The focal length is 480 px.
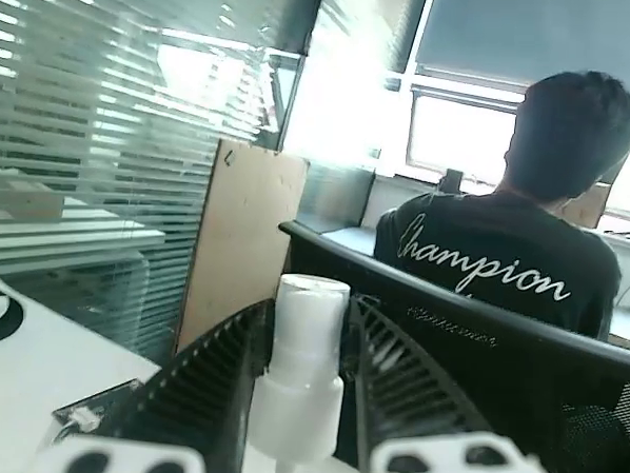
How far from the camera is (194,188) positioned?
132.4cm

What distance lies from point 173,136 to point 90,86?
0.252m

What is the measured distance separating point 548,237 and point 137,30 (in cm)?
94.1

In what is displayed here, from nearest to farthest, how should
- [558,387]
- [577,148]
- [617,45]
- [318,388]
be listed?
[318,388] < [558,387] < [577,148] < [617,45]

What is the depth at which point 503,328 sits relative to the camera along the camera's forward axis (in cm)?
48.3

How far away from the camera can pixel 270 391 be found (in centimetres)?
13.6

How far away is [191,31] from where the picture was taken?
3.842 feet

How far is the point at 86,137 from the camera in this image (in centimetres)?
102.6

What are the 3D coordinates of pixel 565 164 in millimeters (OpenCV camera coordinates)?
(421, -121, 813)

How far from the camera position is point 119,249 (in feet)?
3.861

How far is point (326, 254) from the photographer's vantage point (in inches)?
22.10

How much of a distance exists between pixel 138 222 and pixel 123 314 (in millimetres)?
244

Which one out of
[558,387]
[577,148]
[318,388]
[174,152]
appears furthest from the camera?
[174,152]

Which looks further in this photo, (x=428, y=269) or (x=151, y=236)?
(x=151, y=236)

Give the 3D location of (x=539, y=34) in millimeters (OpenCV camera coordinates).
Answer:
(913, -822, 1951)

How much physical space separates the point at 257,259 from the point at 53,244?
52.8 centimetres

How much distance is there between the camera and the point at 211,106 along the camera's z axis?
1.296m

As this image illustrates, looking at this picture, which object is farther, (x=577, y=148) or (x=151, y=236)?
(x=151, y=236)

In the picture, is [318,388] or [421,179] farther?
[421,179]

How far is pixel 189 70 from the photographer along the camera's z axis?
120.0 centimetres

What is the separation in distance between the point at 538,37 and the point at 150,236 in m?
1.719

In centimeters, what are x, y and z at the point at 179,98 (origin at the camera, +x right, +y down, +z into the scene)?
(-34.2, -34.9, 120.1)

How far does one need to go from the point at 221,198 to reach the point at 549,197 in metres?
0.721
